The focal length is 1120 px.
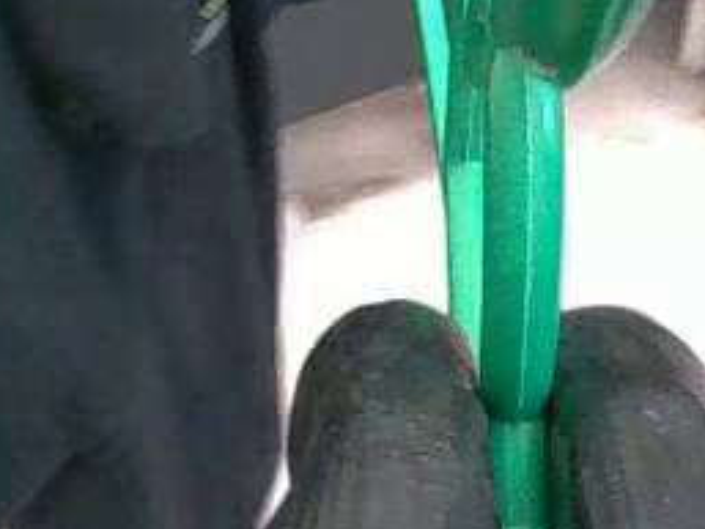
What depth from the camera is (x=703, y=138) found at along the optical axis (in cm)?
129.8

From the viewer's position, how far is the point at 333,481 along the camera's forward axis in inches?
2.74

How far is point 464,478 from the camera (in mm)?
70

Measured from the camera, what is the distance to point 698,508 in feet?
0.21

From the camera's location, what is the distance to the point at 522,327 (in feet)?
0.27

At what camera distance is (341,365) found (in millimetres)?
81

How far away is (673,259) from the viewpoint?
3.790 ft

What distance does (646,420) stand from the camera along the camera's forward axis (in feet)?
0.24
